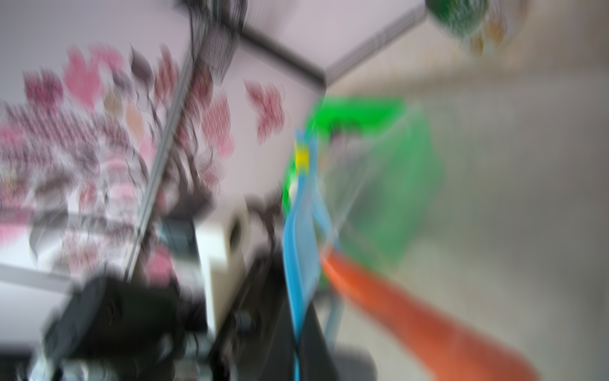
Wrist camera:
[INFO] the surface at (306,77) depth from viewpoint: 0.80 metres
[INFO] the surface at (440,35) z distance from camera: 0.38 metres
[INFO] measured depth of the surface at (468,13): 0.25 metres
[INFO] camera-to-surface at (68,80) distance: 0.57 metres
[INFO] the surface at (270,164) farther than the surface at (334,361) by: 0.68 metres
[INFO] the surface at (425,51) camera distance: 0.40 metres
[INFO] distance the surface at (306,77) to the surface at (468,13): 0.60 metres
